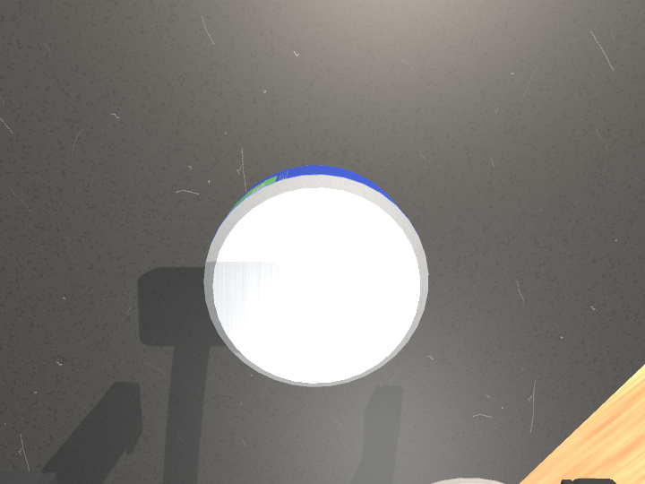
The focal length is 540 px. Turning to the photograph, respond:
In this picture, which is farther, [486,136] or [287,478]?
[287,478]

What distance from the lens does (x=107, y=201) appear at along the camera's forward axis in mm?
225

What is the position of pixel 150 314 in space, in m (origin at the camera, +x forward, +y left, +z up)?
(0.239, 0.076, -0.032)

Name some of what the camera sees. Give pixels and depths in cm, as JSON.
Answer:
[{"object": "can", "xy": [315, 277], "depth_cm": 20.0}]

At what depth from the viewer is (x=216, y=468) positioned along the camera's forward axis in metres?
0.261

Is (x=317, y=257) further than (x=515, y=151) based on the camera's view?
No

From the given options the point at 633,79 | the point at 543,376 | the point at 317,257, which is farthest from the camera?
the point at 543,376

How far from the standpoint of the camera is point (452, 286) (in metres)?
0.240

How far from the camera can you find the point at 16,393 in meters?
0.247

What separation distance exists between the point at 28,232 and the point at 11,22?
8.2 cm

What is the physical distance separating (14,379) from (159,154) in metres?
0.125

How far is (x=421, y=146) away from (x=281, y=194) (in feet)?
0.221

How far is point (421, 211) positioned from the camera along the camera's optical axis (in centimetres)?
23.0

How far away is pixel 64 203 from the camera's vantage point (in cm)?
22.5

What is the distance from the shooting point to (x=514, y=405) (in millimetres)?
256

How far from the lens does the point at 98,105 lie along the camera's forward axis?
8.46 inches

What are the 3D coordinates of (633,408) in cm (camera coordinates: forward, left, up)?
(26.1, -15.0, -8.0)

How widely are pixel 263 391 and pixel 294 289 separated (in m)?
0.074
